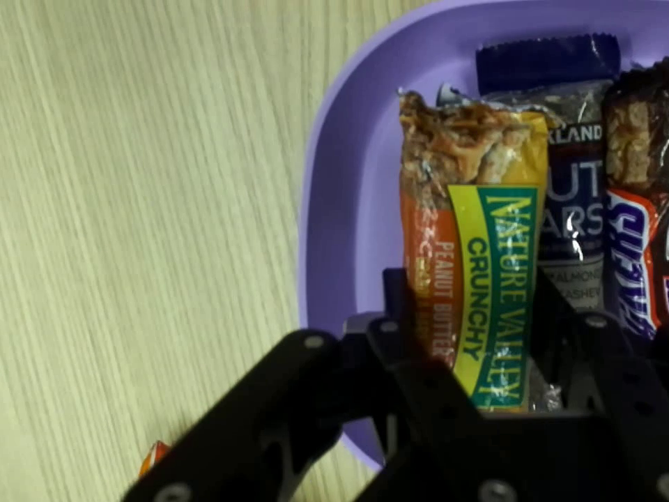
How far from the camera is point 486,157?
0.137 m

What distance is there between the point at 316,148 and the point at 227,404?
111mm

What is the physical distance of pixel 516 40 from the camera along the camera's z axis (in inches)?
6.94

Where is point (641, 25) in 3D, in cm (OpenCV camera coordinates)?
(10.2, -7.5, 16.3)

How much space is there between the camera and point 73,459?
0.914ft

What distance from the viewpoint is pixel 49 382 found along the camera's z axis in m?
0.272

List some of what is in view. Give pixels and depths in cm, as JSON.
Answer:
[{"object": "dark Kirkland nut bar", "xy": [575, 208], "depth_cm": 16.3}, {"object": "purple plate", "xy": [328, 208], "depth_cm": 20.4}, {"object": "Nature Valley peanut butter bar", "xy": [477, 265], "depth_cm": 14.3}]

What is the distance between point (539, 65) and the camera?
0.168 meters

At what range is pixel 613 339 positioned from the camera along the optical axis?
11.6 cm

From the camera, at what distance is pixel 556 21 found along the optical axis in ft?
0.552

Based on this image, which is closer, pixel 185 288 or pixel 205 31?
pixel 205 31

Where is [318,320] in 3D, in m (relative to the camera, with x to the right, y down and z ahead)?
(-0.006, 0.028, 0.210)

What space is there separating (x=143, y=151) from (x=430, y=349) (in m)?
0.158

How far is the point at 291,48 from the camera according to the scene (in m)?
0.208

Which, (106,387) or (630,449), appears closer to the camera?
(630,449)

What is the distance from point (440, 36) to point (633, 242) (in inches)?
3.83

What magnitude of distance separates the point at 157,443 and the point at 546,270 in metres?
0.200

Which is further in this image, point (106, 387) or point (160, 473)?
point (106, 387)
